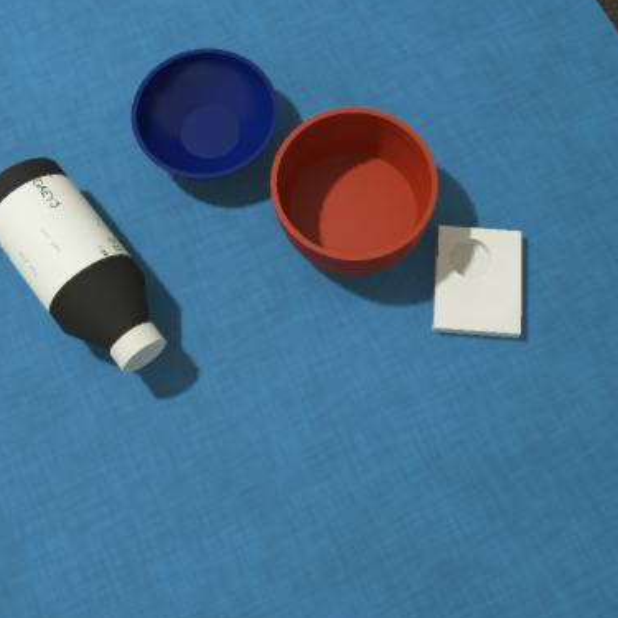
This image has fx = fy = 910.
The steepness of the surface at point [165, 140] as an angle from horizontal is 40°.
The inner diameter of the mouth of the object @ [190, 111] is 8.8 cm.
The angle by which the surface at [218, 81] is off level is 43°.
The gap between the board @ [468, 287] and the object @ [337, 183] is 1.0 cm.
